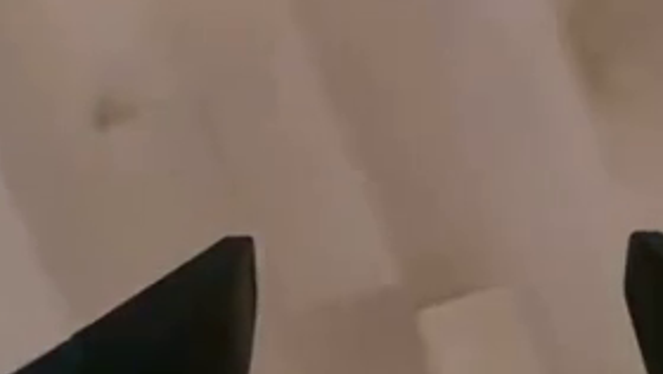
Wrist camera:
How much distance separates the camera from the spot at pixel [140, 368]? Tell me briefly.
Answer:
2.8 inches.
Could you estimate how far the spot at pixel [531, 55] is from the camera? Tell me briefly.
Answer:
11.3 inches, roughly.
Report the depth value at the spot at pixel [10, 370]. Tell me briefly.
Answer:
Somewhere near 13.7 inches.
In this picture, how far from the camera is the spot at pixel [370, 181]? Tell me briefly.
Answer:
Depth: 12.1 inches.
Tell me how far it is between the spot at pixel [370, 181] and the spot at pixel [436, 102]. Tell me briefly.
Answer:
The distance is about 1.6 inches.
